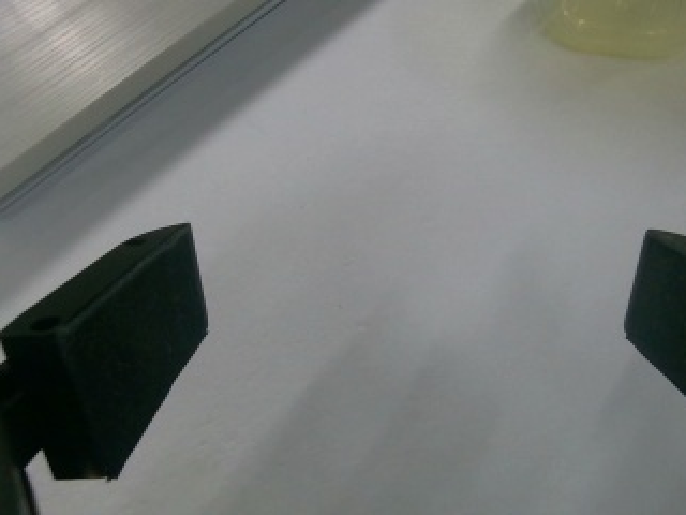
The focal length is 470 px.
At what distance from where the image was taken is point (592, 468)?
0.368 ft

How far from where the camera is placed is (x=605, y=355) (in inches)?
4.93

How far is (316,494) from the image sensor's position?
122 mm

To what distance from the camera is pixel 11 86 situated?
212mm

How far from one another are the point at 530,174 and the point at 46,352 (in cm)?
14.8

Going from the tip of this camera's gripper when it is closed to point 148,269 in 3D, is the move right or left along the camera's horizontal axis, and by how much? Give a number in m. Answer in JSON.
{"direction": "left", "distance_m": 0.053}

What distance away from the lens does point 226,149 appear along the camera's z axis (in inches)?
7.52

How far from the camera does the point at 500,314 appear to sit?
0.137m

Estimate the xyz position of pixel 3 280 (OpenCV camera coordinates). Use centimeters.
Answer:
(-12.2, 0.8, 17.8)

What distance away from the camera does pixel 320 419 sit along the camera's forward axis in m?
0.131

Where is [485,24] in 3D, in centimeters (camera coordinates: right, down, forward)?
(6.4, -10.5, 20.4)

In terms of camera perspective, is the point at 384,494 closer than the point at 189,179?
Yes

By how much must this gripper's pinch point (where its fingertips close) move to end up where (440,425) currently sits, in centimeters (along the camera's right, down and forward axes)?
(0.7, 4.4, 1.4)

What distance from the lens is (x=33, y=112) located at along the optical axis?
0.658 feet

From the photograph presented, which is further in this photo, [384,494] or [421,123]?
[421,123]

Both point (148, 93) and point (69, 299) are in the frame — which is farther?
point (148, 93)

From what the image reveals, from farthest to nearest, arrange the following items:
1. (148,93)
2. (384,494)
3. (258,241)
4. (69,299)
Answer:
(148,93), (258,241), (384,494), (69,299)

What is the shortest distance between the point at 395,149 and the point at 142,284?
0.118 metres

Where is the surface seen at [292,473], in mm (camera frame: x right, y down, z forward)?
(-13, 58, 126)

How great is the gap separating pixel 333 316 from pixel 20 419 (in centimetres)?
9.0

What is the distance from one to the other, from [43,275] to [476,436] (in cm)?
15.7

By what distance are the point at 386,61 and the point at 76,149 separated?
13.5cm

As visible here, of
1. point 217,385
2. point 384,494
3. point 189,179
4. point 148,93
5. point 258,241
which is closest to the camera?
point 384,494

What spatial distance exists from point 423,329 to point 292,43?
152 millimetres

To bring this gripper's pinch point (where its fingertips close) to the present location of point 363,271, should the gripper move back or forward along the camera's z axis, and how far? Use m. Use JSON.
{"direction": "forward", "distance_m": 0.042}

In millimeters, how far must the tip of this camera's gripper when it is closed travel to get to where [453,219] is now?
52

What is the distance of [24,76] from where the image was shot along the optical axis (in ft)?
0.706
